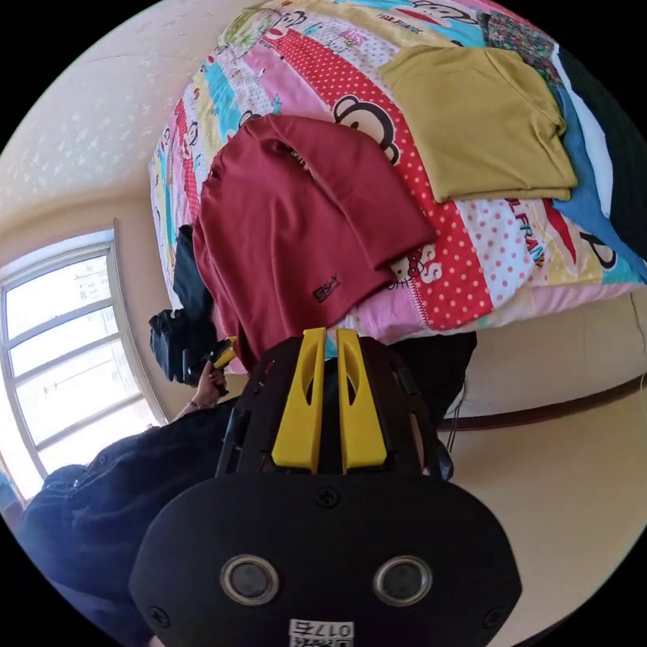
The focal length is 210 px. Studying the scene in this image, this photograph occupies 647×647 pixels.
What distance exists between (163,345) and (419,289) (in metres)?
0.824

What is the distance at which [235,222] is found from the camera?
0.491 m

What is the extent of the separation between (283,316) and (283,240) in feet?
0.488

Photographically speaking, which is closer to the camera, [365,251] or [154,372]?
[365,251]

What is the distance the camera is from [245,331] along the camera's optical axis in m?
0.520

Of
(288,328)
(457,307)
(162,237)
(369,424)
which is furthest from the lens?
(162,237)

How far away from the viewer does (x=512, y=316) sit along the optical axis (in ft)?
0.735

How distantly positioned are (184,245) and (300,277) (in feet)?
1.827

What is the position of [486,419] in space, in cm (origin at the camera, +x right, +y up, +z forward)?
(77.3, -44.0, 73.1)

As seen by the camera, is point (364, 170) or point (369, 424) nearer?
point (369, 424)

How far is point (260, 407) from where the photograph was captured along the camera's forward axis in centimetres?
7.3

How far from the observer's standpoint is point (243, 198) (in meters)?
0.455

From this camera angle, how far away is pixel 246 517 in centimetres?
3.6

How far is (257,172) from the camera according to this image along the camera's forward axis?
400 mm

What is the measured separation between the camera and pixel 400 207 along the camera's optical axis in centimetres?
26.8

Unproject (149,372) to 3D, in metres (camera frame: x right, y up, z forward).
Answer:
(-1.215, -0.320, 1.127)

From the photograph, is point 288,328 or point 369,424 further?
point 288,328

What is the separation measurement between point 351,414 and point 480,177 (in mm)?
311

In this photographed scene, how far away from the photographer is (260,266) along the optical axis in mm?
471

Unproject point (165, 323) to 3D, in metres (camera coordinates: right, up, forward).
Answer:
(-0.614, 0.009, 0.674)

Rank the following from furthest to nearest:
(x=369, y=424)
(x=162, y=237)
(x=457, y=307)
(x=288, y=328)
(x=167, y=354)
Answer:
1. (x=162, y=237)
2. (x=167, y=354)
3. (x=288, y=328)
4. (x=457, y=307)
5. (x=369, y=424)

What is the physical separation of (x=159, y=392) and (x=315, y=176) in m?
1.581

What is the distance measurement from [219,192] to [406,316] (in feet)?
1.968
